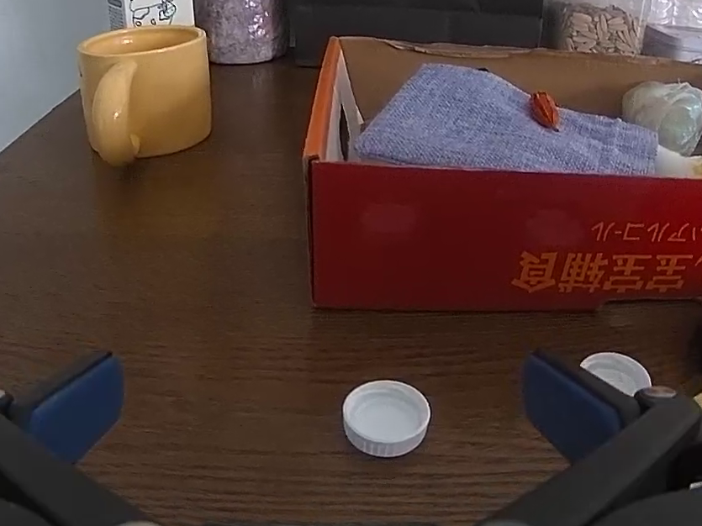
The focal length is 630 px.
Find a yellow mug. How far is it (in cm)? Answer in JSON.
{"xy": [148, 95], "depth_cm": 40.9}
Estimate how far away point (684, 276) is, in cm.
25.5
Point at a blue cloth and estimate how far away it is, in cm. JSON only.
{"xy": [497, 133], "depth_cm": 29.8}
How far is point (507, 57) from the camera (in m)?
0.44
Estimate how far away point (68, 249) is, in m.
0.33
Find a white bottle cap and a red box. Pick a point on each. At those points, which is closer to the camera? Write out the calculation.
White bottle cap: at (385, 418), depth ≈ 20.7 cm
Red box: at (598, 250), depth ≈ 25.0 cm
Depths: 20.7 < 25.0
Closer to the camera: white bottle cap
